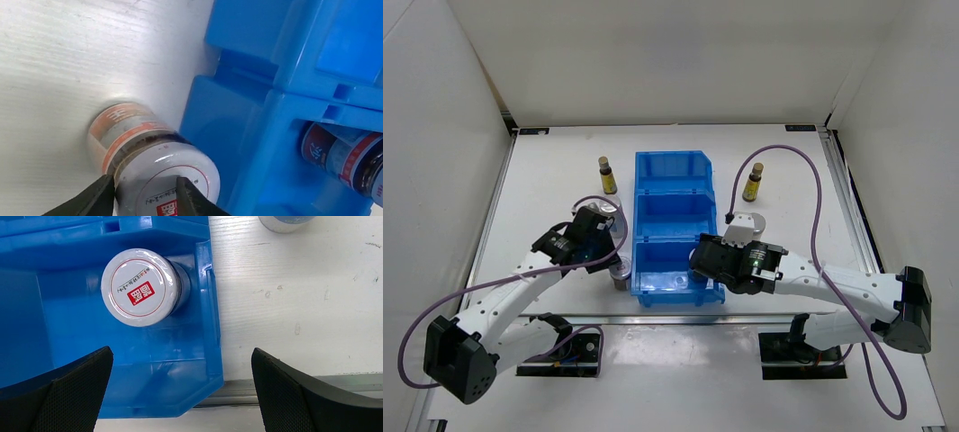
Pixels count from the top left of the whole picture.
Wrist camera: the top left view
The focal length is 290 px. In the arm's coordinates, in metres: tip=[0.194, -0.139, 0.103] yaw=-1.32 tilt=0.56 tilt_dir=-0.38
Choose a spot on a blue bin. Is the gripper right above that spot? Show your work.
Blue bin: at (276, 61)
Spot straight below the gripper: (144, 182)
Offset right in the image ≈ 0.064 m
Offset up in the image ≈ 0.059 m
Image right, in the arm's axes = (cos(yaw), sin(yaw)) = (cos(-1.32), sin(-1.32)) = (0.248, -0.969)
Image up, in the arm's axes = (-sin(yaw), cos(yaw)) = (0.969, 0.248)
Move = offset right * image right + offset up * image up = 0.064 * (0.248, -0.969) + 0.059 * (0.969, 0.248) = (0.073, -0.047) m
Target = tip + move = (0.194, -0.139) + (0.073, -0.047) = (0.267, -0.186) m
Length of the move = sqrt(0.073^2 + (-0.047)^2) = 0.087 m
Lined up (within 0.02 m)? 0.087 >= 0.02, so no
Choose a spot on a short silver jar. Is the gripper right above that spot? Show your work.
Short silver jar: at (160, 209)
Spot straight below the gripper: (144, 182)
Offset right in the image ≈ 0.006 m
Offset up in the image ≈ -0.015 m
Image right, in the arm's axes = (cos(yaw), sin(yaw)) = (cos(-1.32), sin(-1.32)) = (0.248, -0.969)
Image up, in the arm's axes = (-sin(yaw), cos(yaw)) = (0.969, 0.248)
Move = offset right * image right + offset up * image up = 0.006 * (0.248, -0.969) + (-0.015) * (0.969, 0.248) = (-0.013, -0.010) m
Target = tip + move = (0.194, -0.139) + (-0.013, -0.010) = (0.181, -0.149) m
Length of the move = sqrt((-0.013)^2 + (-0.010)^2) = 0.016 m
Lined up (within 0.02 m)? 0.016 < 0.02, so yes
